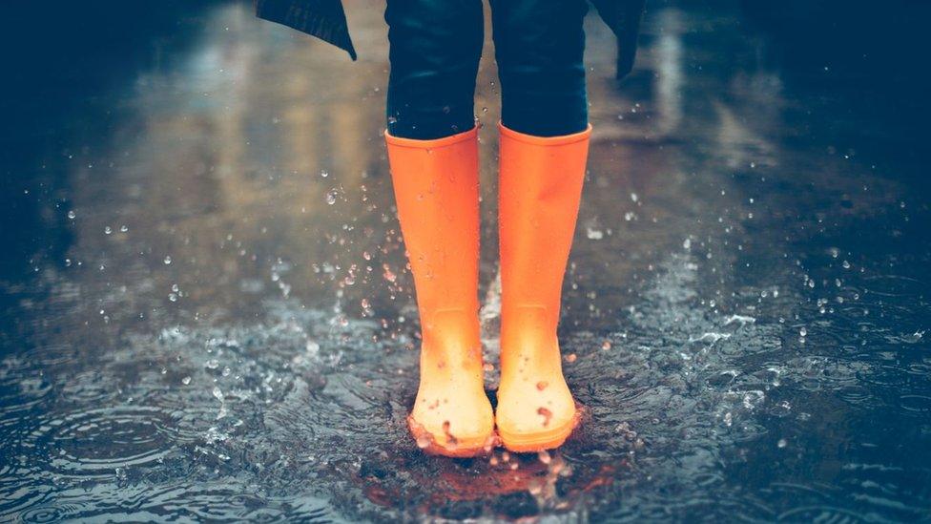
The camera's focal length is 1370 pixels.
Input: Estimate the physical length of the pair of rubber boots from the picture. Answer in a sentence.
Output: At its longest, the pair of rubber boots measures roughly 0.40 m.
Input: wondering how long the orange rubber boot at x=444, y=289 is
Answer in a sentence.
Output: Measured along its longest side, the orange rubber boot at x=444, y=289 is about 0.39 m.
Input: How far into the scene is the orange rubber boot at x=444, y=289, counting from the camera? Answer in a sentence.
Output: Seen from the camera, the orange rubber boot at x=444, y=289 lies at a depth of 1.70 m.
